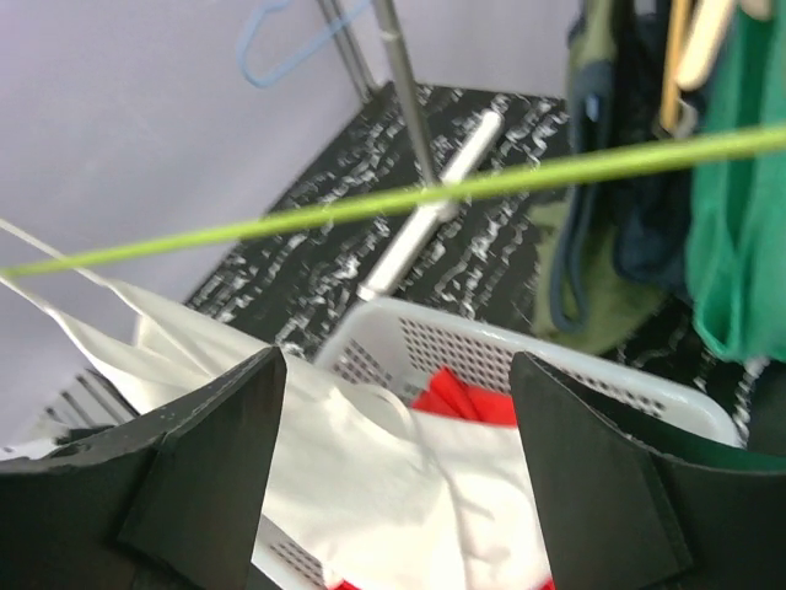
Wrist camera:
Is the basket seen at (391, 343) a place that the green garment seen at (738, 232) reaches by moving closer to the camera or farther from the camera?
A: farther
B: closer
A
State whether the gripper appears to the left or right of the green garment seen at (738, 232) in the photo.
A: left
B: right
A
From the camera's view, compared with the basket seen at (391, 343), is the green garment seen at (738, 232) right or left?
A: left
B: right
B
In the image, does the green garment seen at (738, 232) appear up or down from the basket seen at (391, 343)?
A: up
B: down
A
